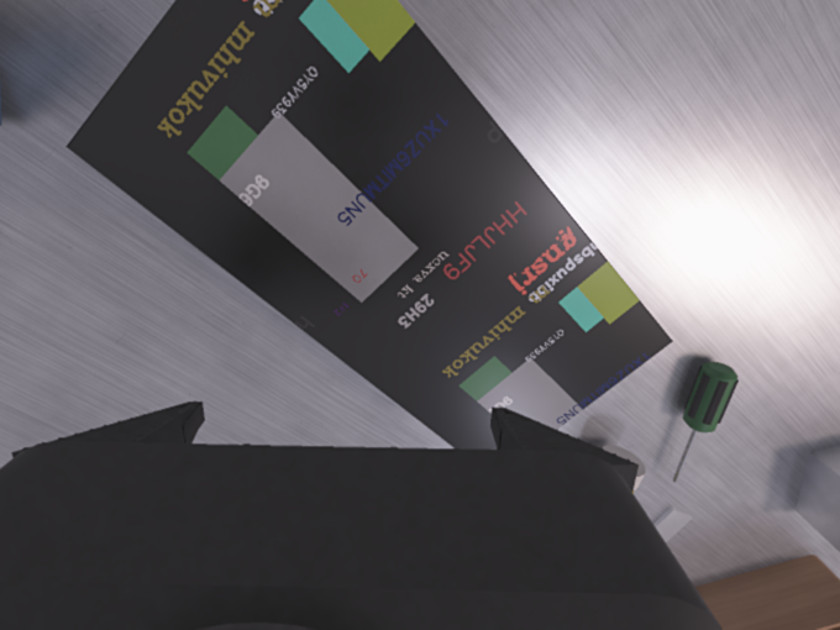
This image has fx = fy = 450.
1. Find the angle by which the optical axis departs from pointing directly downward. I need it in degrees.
28
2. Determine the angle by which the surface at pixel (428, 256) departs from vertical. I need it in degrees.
90
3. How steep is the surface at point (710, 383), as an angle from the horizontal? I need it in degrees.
53
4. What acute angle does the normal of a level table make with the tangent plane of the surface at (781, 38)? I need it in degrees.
90
